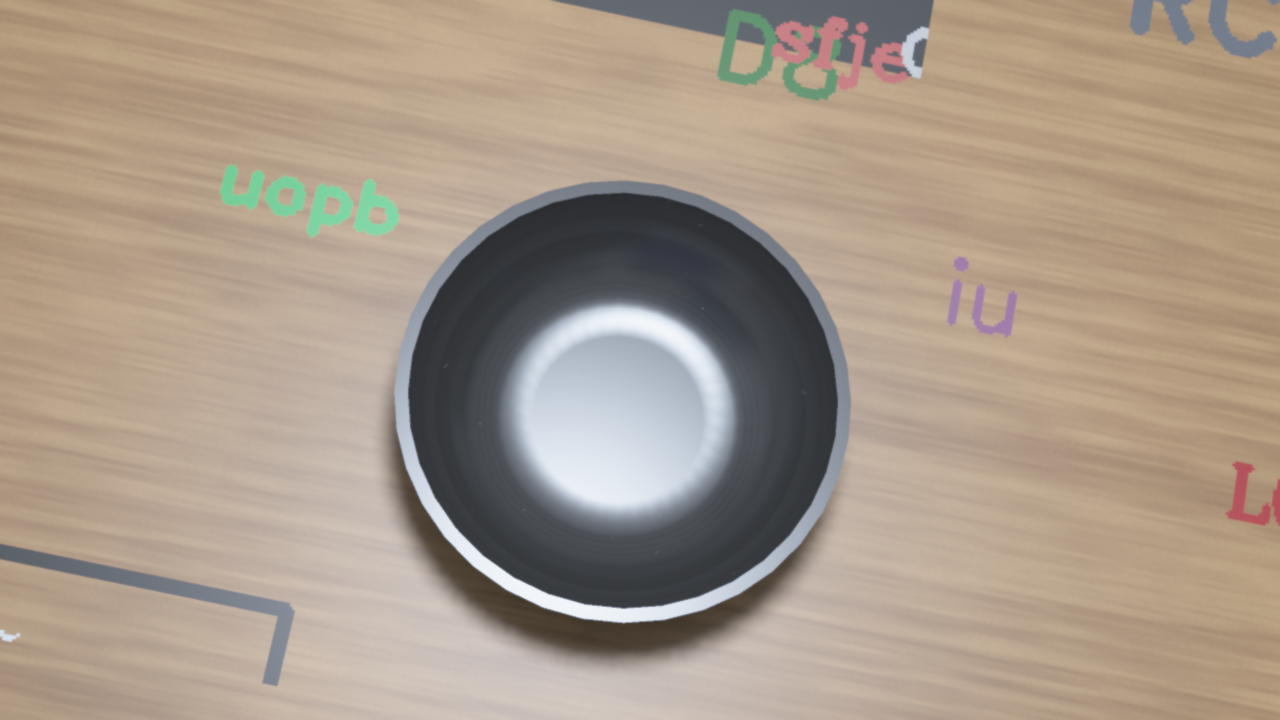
### The bowl near (622, 401) — depth, in inches?
25.1 inches, roughly.

### What's the distance to pixel (1264, 715) from the camera position, in inches?
That's 24.9 inches.

### What is the distance between the camera and pixel (1214, 128), in inches?
That's 26.5 inches.

### Could you work out the distance between the bowl near (622, 401) and pixel (106, 41), in inches?
Around 6.0 inches, point to point.

### What's the camera's distance to pixel (1175, 544), in inches?
Maybe 25.3 inches.

